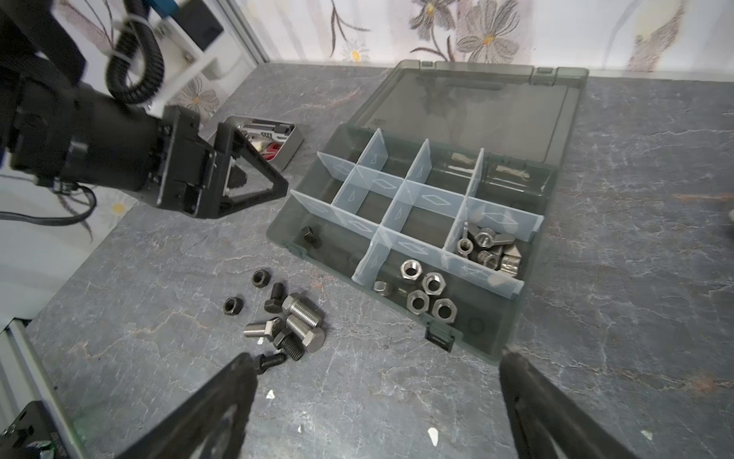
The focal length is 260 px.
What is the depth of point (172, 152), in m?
0.171
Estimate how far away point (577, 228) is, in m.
0.283
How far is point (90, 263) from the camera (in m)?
0.512
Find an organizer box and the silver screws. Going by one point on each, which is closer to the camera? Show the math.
Organizer box: pixel (489, 310), depth: about 26.6 cm
Silver screws: pixel (304, 314), depth: about 31.1 cm
Compare the depths: 26.6 < 31.1
Answer: organizer box
